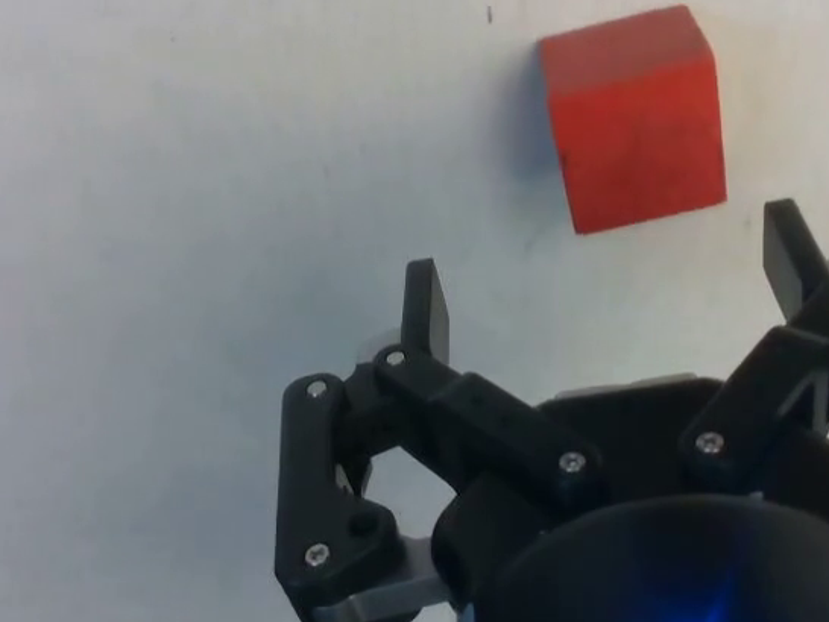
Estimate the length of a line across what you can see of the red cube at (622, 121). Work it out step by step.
Real span ≈ 5.0 cm
Opposite edges: (553, 137), (719, 100)
Span in pixels = √((719 − 553)² + (137 − 100)²) = 170 px
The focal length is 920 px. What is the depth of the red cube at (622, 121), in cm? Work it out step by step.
Distance = focal length × real span / span in pixels = 920 × 5.0 / 170 = 27.1 cm
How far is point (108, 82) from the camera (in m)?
0.321
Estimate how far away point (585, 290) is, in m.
0.376
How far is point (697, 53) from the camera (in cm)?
27.0
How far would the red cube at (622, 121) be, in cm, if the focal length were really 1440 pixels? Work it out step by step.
Distance = focal length × real span / span in pixels = 1440 × 5.0 / 170 = 42.4 cm
